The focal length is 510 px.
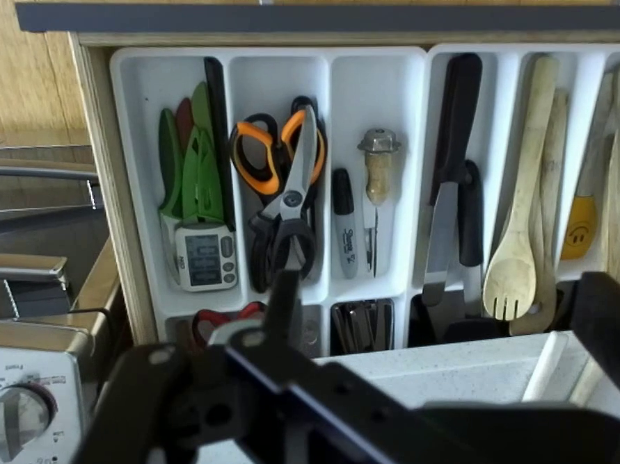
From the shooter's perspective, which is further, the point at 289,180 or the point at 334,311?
the point at 334,311

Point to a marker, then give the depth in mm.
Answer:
(344, 223), 574 mm

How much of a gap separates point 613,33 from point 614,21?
0.02 meters

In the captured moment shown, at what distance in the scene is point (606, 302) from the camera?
5.40 inches

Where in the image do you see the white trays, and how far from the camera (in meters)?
[371,51], 0.469 meters

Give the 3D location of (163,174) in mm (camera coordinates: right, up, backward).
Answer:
(-148, 58, -529)

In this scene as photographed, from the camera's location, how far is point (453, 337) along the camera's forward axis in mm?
614

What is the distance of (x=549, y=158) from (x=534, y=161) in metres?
0.03

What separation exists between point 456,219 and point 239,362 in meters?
0.49

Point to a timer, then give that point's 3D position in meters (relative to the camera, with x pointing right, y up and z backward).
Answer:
[206,256], at (-0.113, -0.027, -0.569)

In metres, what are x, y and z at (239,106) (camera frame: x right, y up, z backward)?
(-0.066, 0.118, -0.487)

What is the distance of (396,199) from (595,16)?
0.831ft

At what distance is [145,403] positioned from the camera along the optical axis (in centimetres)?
9.5

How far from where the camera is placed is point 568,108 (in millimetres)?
542

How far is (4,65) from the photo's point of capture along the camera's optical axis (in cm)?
115.0

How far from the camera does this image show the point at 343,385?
0.09 metres

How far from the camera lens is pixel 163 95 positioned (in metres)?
0.50

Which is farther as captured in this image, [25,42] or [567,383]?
[25,42]

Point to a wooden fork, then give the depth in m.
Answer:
(512, 276), 0.582 m

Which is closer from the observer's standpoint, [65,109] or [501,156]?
[501,156]

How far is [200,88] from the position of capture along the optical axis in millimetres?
501
